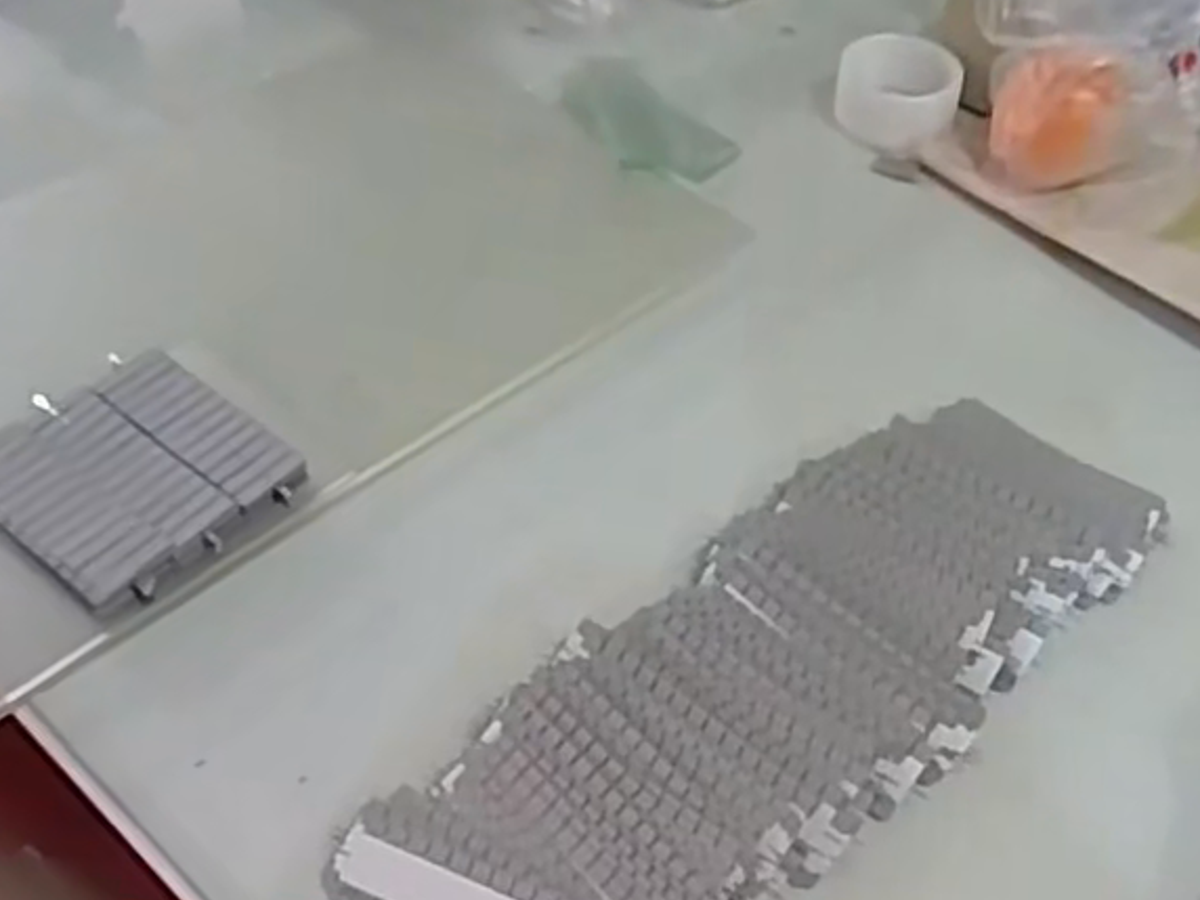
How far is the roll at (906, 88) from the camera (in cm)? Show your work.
Endpoints: (832, 96), (960, 96)
Real size ≈ 9.2 cm
Size in pixels = 960 − 832 = 128 px
Focal length ≈ 1240 px
Depth = focal length × real size / size in pixels = 1240 × 9.2 / 128 = 89.1 cm
